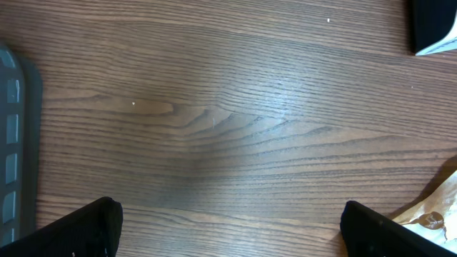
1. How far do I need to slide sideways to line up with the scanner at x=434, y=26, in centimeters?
Right: 20.7 cm
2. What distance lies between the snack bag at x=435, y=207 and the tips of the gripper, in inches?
11.6 in
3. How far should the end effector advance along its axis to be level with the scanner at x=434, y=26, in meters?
0.184 m
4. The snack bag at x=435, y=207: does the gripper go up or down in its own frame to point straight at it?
Down
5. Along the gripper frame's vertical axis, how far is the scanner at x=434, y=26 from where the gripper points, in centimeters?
Up: 6.3 cm
